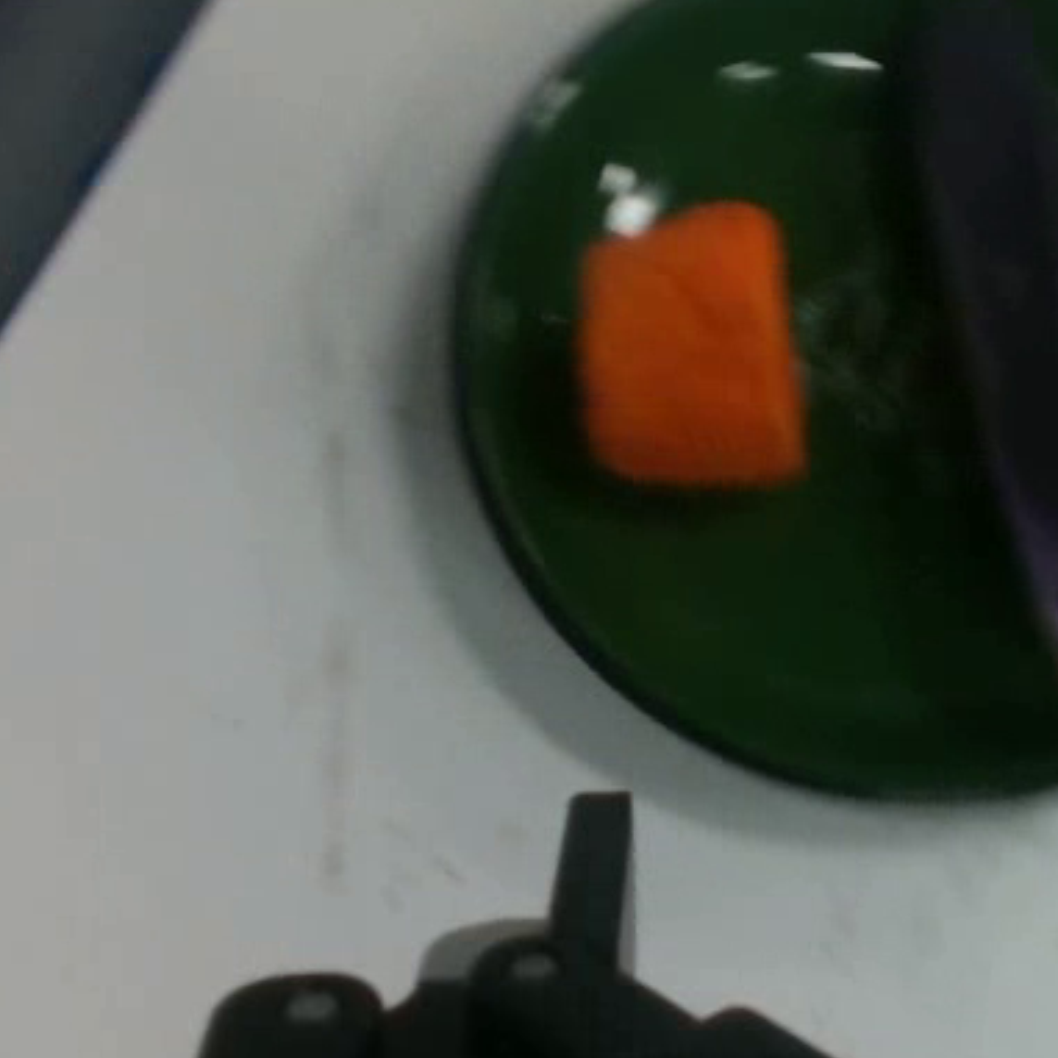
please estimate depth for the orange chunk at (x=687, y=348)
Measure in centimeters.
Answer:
37.0 cm.
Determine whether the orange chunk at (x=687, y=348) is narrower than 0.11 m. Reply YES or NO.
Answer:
YES.
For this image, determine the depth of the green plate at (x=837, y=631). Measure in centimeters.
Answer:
38.8 cm.
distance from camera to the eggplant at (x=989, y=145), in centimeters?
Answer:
39.0 cm.
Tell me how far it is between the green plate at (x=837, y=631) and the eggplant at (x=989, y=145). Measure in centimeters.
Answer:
11.8 cm.
